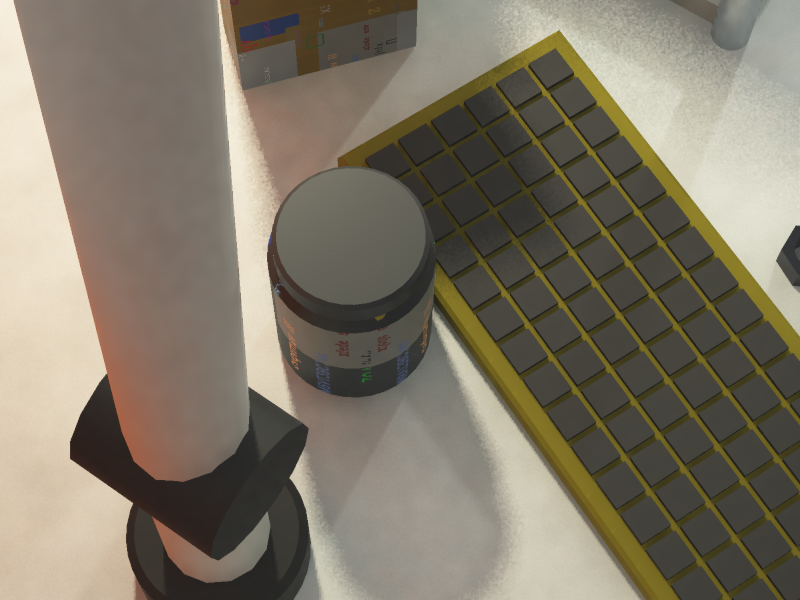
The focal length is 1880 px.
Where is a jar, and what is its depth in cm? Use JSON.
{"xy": [352, 280], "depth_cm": 77.7}
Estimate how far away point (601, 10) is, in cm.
95.0
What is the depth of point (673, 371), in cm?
85.9
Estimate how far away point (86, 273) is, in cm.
54.0
